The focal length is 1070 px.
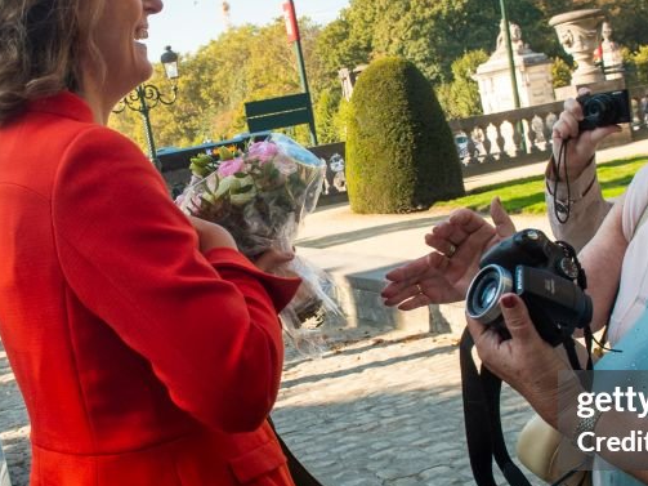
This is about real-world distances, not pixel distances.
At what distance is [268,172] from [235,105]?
78.1 meters

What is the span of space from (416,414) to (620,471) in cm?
600

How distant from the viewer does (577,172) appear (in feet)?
10.6

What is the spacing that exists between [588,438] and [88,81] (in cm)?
113

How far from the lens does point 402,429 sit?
23.8 feet

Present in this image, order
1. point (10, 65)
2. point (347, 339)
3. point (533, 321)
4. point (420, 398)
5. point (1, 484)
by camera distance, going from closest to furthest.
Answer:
point (533, 321) → point (10, 65) → point (1, 484) → point (420, 398) → point (347, 339)

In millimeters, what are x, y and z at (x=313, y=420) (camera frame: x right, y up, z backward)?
(-76, -1353, -8121)

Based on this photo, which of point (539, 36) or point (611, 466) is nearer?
point (611, 466)

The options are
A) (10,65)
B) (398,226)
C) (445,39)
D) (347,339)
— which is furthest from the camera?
(445,39)

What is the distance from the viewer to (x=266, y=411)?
181 cm

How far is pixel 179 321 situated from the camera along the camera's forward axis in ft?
5.62

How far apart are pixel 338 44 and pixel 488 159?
47921mm

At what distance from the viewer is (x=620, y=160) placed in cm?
2208

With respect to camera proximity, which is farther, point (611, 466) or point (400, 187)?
point (400, 187)

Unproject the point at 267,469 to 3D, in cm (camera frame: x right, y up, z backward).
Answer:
(-10, -41, -193)

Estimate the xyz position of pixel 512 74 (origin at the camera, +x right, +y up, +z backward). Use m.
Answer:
(6.37, 5.72, -35.85)

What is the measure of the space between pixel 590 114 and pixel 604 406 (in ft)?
5.97

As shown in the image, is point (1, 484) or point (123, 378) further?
point (1, 484)

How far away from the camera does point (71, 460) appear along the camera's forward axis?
74.6 inches

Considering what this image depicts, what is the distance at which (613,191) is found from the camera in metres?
16.5

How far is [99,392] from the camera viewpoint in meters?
1.84

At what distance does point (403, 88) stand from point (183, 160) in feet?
29.9

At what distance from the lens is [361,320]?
39.6 feet
